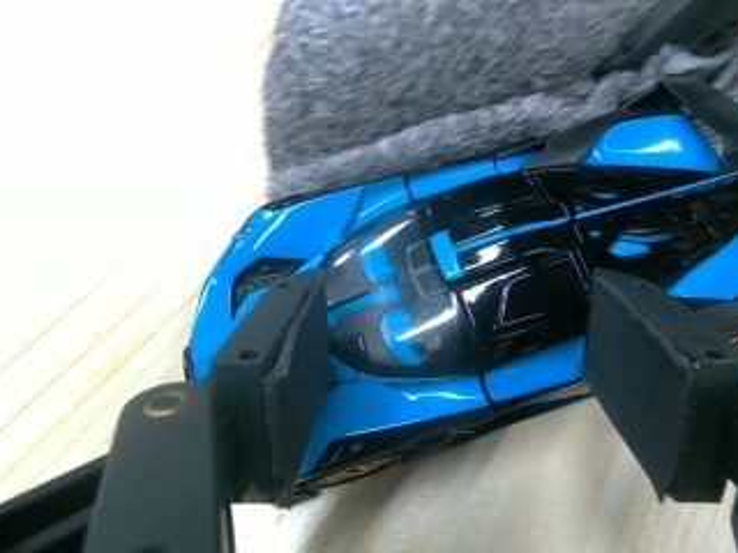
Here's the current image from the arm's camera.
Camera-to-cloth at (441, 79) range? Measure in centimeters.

Depth: 12.8 centimetres.

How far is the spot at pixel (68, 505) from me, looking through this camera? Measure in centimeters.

The depth is 6.4 centimetres.

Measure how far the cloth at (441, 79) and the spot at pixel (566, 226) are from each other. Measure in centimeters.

Roughly 5.7 centimetres in a straight line.

